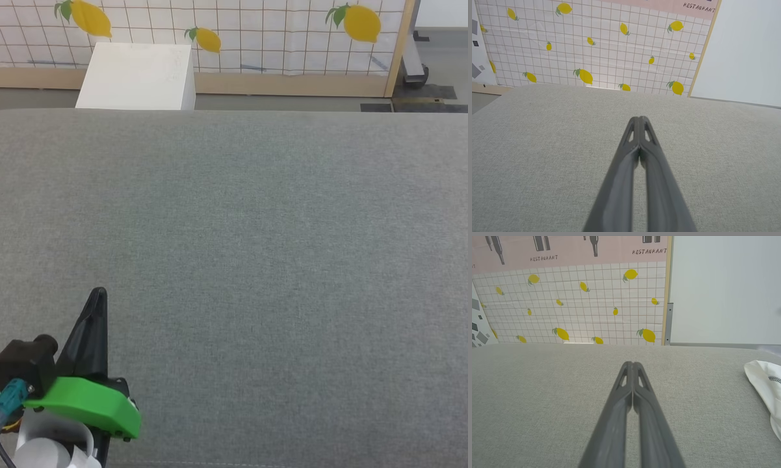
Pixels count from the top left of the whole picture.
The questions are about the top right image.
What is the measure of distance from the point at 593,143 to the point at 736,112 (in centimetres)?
41.8

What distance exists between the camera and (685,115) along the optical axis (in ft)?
1.257

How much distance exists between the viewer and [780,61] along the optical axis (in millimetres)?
1059

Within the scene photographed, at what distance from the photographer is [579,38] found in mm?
860

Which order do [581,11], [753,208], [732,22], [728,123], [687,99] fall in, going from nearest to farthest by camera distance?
[753,208] → [728,123] → [687,99] → [581,11] → [732,22]

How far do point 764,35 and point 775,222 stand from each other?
126.5cm

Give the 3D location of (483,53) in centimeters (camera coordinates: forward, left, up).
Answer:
(91.6, 84.0, 36.6)

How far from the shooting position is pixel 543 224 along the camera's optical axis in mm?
182

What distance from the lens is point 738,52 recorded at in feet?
3.375

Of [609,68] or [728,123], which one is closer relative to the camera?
[728,123]

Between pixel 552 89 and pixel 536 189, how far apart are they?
317mm

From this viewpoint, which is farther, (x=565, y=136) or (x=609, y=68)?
(x=609, y=68)

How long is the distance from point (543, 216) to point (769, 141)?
1.463 ft

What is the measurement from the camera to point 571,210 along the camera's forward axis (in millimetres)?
195

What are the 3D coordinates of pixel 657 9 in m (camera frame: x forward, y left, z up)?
(0.774, -0.165, 0.548)

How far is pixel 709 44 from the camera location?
3.295ft

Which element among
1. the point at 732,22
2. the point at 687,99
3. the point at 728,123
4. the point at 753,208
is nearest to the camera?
the point at 753,208

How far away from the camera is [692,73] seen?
956 millimetres

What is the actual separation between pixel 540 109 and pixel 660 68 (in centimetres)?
76.2

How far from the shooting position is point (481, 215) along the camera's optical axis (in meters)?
0.181

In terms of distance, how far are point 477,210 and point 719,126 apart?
0.442 m

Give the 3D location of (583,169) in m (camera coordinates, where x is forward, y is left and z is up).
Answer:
(0.238, 0.063, -0.080)

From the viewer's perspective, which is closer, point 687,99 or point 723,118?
point 723,118
